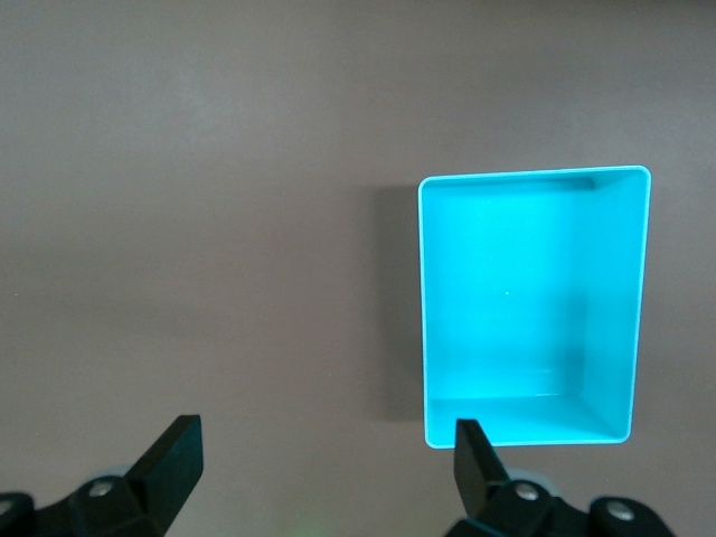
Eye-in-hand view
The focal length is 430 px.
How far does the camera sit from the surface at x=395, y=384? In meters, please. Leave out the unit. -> 0.613
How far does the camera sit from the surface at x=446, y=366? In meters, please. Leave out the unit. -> 0.602
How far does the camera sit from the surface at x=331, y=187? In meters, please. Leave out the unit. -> 0.562
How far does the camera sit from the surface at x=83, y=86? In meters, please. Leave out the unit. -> 0.550
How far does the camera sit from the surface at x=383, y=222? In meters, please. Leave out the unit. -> 0.568
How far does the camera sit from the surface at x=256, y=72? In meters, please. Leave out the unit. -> 0.537
